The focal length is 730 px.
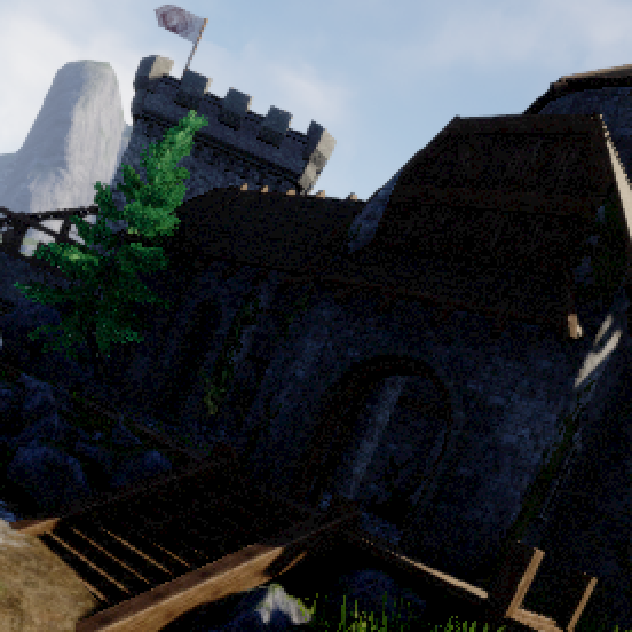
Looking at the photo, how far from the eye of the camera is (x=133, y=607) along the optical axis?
9153mm

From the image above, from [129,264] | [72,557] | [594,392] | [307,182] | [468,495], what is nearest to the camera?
[72,557]

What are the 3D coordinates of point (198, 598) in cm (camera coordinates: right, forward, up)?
(-165, 989, -405)

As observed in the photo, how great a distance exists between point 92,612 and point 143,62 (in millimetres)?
39987

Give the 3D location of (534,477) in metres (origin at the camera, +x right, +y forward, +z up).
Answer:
(3.85, 13.88, -3.00)

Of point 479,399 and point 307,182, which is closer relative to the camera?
point 479,399

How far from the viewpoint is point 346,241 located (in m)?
18.3

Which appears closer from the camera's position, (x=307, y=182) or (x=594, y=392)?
(x=594, y=392)

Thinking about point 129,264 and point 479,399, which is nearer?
point 479,399

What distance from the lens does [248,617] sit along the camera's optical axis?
9476 millimetres

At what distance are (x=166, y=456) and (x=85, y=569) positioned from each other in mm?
3970

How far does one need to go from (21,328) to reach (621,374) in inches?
675

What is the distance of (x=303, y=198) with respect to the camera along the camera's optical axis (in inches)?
1029

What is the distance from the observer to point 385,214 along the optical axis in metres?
18.0

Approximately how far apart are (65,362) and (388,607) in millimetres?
14476

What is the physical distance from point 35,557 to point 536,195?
11772mm

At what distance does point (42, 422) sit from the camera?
49.9 feet

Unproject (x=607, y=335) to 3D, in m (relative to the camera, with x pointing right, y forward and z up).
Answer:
(5.09, 14.66, -0.53)

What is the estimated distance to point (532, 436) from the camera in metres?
14.1

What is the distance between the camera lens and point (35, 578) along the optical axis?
9295mm

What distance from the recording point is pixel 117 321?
2213 cm

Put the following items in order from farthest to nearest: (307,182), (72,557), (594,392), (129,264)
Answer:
(307,182) > (129,264) > (594,392) > (72,557)

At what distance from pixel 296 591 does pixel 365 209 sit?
31.7ft
